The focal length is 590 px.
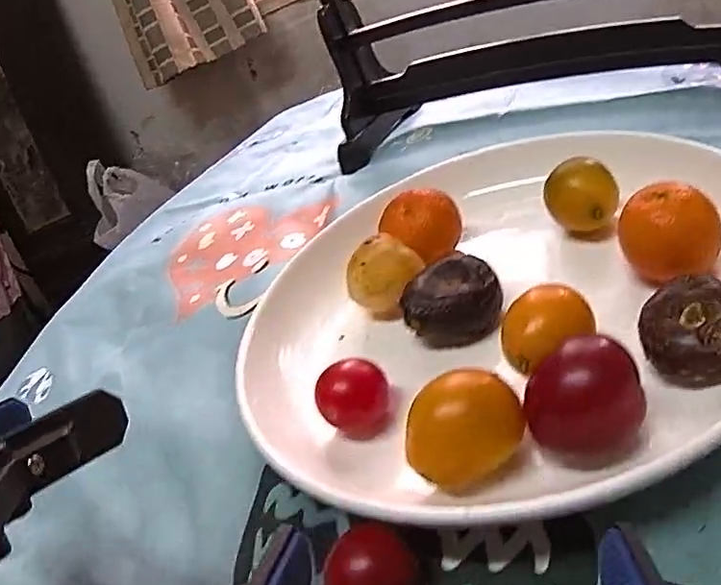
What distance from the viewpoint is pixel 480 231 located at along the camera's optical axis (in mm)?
325

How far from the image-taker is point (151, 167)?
1.637m

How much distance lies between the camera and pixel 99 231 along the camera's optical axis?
1.254m

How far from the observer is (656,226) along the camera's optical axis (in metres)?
0.218

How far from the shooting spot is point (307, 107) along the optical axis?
2.531 feet

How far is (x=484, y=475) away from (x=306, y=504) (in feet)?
0.255

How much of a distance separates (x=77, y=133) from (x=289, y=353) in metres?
1.531

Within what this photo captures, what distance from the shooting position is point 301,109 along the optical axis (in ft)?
2.548

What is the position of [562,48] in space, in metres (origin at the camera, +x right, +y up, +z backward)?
(0.158, 0.209, -0.444)

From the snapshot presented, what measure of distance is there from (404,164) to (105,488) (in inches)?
12.30

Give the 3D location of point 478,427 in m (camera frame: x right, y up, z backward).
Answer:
(0.036, -0.041, -0.176)

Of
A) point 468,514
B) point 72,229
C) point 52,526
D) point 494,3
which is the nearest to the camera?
point 468,514

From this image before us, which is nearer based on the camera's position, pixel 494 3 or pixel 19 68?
pixel 494 3

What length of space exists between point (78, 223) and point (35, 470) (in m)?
1.627

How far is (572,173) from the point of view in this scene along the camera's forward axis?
0.273 m

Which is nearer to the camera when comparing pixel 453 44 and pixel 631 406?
pixel 631 406

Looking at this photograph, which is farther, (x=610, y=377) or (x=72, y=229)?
(x=72, y=229)

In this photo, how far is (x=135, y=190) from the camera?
123.0cm

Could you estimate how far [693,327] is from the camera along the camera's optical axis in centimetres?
17.8

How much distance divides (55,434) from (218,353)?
0.199 meters

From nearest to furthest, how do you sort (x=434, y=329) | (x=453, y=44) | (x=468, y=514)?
(x=468, y=514) < (x=434, y=329) < (x=453, y=44)

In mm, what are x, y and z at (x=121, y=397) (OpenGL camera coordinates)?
(-156, -62, -357)

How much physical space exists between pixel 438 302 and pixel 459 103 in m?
0.365
